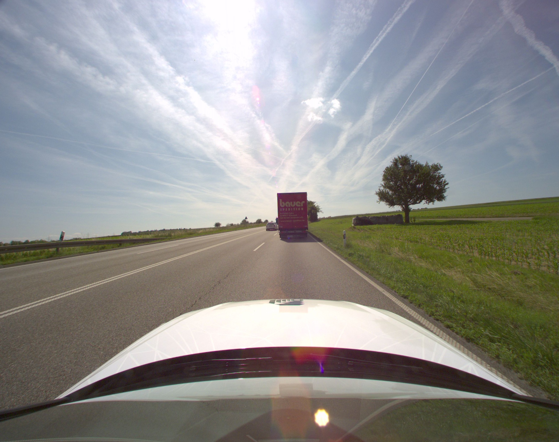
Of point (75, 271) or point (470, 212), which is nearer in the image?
point (75, 271)

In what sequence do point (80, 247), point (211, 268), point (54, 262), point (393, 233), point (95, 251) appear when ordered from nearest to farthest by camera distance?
point (211, 268)
point (54, 262)
point (95, 251)
point (80, 247)
point (393, 233)

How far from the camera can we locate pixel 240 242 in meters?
16.1

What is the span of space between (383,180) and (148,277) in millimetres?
38774

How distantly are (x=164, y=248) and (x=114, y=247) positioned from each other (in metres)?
3.73

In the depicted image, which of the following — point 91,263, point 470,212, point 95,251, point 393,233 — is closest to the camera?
point 91,263

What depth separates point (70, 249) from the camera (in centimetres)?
1325

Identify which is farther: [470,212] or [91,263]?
[470,212]

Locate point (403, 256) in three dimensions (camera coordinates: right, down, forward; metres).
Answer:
(4.73, 1.42, 8.23)

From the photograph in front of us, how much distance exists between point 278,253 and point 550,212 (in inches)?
1790

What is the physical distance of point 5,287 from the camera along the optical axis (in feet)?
18.1

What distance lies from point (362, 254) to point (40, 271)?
11758 millimetres

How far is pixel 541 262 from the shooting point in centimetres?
781

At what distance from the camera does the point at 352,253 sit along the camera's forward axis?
878cm

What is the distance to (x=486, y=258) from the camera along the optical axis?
26.4 ft

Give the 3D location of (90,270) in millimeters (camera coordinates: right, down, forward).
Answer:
(-6586, 1722, 7123)

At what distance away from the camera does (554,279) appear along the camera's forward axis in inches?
209

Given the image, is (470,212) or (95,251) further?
(470,212)

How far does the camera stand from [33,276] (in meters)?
6.66

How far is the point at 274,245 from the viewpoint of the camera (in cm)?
1334

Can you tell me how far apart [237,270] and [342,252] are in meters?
5.08

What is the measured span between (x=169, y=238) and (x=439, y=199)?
4086 cm

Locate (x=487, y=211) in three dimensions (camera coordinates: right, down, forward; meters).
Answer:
(44.18, -1.81, 45.37)
